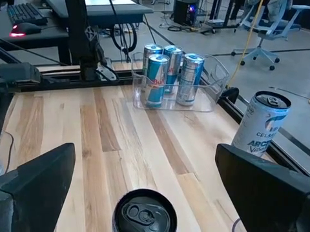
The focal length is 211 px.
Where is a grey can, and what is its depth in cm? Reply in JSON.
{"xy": [145, 213], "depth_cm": 18.3}
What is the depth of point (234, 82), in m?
2.721
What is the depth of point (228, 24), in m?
4.658
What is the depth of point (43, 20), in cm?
101.3
